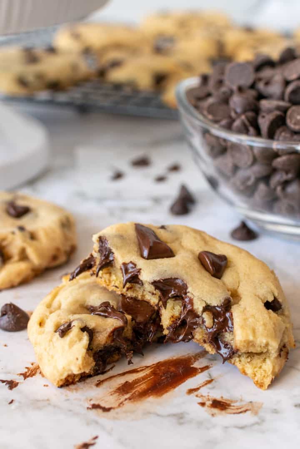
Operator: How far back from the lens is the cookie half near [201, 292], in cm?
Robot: 26.7 centimetres
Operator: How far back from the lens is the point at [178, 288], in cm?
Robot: 27.0 centimetres
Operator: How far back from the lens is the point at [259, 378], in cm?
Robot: 26.6 centimetres
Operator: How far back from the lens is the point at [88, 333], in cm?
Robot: 26.8 centimetres
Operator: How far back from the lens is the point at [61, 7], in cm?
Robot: 36.7 centimetres
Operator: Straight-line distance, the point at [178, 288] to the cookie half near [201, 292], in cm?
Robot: 0.8 centimetres
